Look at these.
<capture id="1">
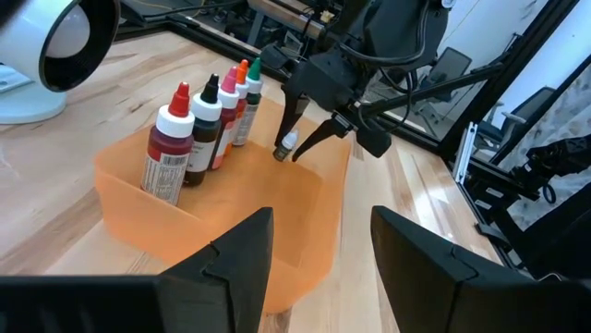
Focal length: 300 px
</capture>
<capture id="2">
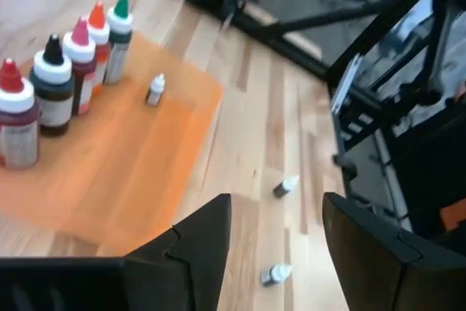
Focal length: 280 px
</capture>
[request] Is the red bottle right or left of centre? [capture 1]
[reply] Left
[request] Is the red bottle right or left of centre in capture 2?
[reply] Left
